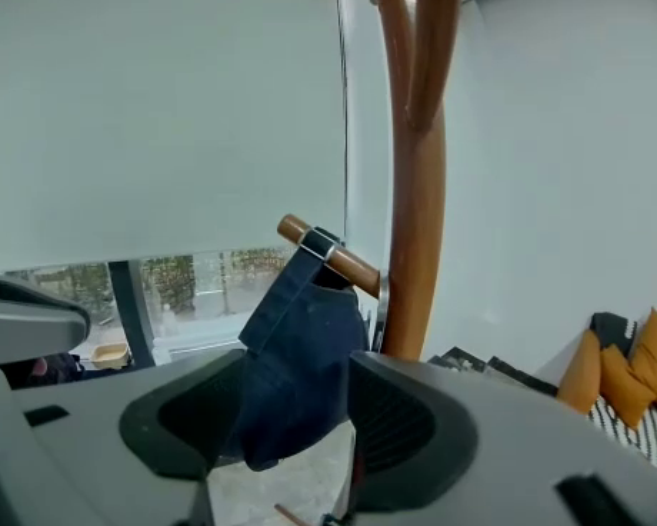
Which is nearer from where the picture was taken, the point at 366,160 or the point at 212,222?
the point at 212,222

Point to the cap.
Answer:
(302, 348)

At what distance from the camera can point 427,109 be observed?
94mm

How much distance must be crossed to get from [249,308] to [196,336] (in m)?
0.315

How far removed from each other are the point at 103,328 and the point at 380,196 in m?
1.364

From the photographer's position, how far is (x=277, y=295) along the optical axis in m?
0.119

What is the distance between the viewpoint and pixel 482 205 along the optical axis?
4.215 ft

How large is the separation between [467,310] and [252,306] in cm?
146.3

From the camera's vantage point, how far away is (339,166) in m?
0.871

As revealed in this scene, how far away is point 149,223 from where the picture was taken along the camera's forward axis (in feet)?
1.694

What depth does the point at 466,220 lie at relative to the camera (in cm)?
116.1

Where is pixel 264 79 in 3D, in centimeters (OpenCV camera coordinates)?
(-20.6, -67.3, 61.0)

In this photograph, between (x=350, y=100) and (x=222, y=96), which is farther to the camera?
(x=350, y=100)

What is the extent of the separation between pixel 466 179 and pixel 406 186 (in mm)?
1295

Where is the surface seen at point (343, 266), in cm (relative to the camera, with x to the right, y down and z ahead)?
(0.9, 0.2, 13.3)

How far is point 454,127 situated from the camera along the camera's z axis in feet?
3.179

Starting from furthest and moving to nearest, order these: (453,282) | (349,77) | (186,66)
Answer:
1. (453,282)
2. (349,77)
3. (186,66)

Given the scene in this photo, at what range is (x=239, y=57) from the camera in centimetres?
53.5
